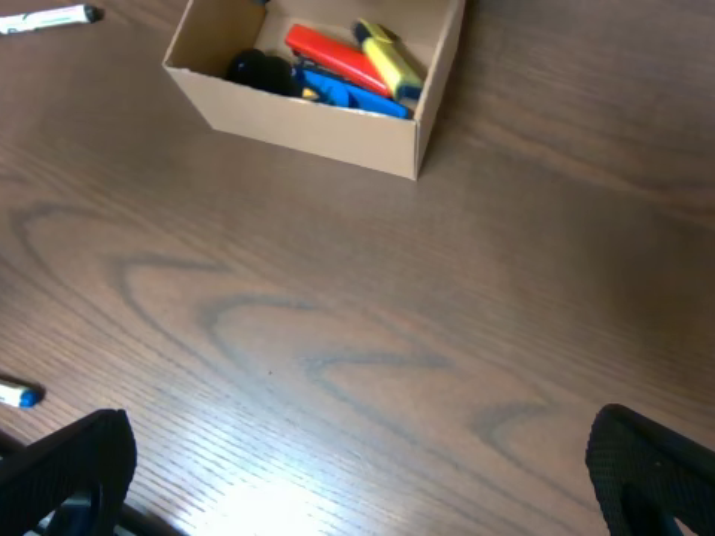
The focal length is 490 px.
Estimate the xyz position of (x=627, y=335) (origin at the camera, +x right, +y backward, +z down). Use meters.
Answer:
(0.207, -0.368, 0.052)

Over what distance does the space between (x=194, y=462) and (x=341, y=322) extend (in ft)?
0.521

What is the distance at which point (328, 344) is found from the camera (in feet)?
1.272

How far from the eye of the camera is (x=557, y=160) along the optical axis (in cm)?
40.3

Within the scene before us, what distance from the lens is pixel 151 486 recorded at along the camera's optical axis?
37.7 centimetres

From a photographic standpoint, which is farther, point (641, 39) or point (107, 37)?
point (107, 37)

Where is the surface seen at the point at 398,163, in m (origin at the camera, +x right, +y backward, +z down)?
(0.033, -0.387, -0.084)

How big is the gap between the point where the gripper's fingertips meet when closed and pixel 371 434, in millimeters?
290

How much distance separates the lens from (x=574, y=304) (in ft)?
1.236

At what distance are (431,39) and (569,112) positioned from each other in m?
0.137

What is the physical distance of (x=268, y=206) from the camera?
16.46 inches

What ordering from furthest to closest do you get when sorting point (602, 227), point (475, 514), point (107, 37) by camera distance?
point (107, 37) → point (602, 227) → point (475, 514)

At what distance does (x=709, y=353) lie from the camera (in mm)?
360

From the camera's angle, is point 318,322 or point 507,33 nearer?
point 318,322

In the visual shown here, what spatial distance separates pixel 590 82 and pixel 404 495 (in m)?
0.374

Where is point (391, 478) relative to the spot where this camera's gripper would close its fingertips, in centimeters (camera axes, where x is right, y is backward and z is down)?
(2.6, -26.7, 12.3)

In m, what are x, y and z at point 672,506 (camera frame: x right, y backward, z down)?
(0.046, -0.070, 0.035)

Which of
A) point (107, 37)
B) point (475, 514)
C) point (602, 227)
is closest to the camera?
point (475, 514)

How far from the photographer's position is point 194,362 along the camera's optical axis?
395 mm

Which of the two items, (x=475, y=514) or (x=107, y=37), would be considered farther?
(x=107, y=37)

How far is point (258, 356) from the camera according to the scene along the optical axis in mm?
391

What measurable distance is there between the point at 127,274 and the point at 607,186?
0.411m

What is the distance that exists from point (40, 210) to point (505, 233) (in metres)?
0.414

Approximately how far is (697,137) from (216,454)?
467 mm

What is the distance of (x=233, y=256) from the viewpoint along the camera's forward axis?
411 millimetres

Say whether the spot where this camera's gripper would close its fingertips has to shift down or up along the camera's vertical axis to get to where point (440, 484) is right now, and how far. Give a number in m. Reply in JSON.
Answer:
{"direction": "down", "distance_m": 0.126}

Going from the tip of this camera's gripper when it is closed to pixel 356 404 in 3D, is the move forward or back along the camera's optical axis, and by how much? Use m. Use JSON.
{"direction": "forward", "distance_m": 0.281}
